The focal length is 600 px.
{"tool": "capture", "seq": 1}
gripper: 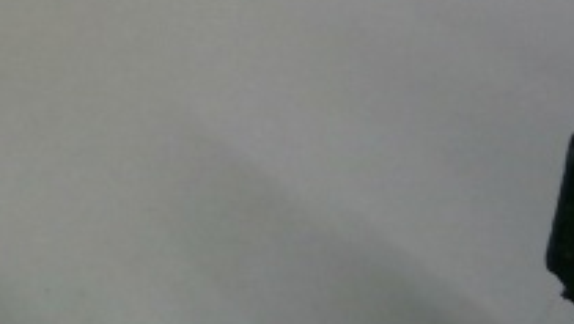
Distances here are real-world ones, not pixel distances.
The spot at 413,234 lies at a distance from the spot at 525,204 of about 1.1 inches.
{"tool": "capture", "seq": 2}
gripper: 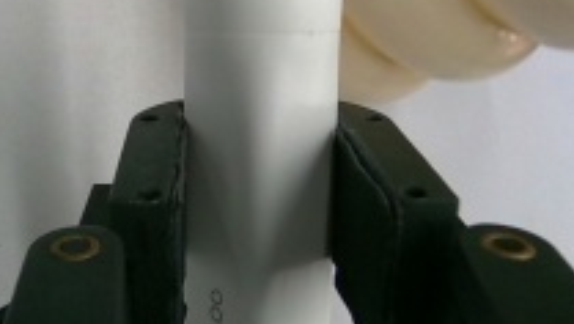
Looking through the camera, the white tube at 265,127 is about 3.4 inches away.
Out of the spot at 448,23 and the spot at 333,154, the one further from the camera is the spot at 448,23.
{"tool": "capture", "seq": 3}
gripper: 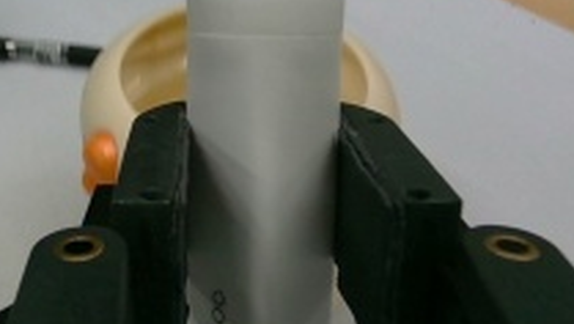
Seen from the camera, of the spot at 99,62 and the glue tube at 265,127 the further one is the spot at 99,62.
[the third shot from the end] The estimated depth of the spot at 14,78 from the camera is 7.0 inches.
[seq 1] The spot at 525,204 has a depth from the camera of 5.9 inches.
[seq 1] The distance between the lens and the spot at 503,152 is 6.2 inches.
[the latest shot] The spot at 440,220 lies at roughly 2.9 inches from the camera.
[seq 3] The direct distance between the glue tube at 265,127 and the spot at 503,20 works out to 14.4 inches.
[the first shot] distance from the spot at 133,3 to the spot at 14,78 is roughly 1.8 inches
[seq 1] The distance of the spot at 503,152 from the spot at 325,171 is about 1.7 inches.
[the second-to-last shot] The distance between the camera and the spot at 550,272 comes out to 2.7 inches.
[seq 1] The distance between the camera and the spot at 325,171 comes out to 6.2 inches.
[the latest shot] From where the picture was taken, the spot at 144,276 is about 2.9 inches away.
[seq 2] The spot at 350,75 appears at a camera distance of 7.0 inches.
